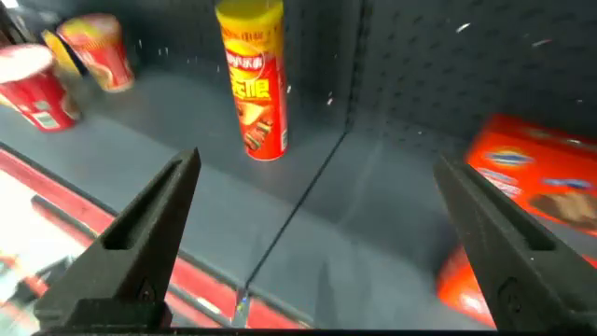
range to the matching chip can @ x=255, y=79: 359 mm
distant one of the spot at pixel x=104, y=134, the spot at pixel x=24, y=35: the spot at pixel x=24, y=35
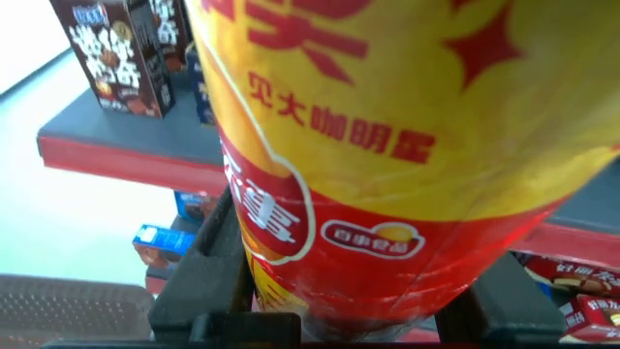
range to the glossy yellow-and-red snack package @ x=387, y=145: 39 mm
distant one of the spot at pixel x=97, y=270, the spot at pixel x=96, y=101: the spot at pixel x=97, y=270
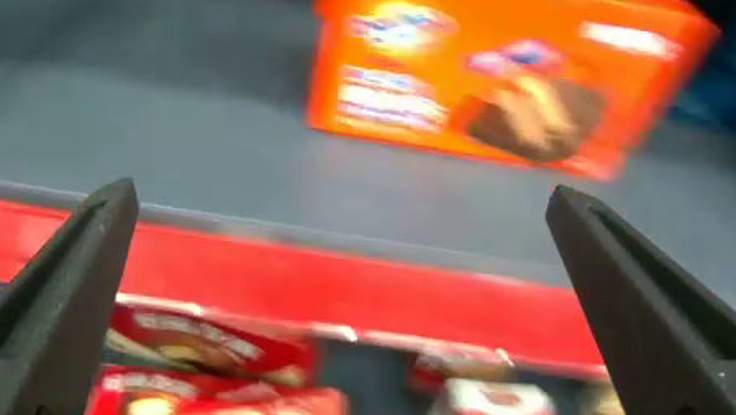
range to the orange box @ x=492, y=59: 304 mm
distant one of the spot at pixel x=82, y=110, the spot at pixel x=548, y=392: the spot at pixel x=548, y=392
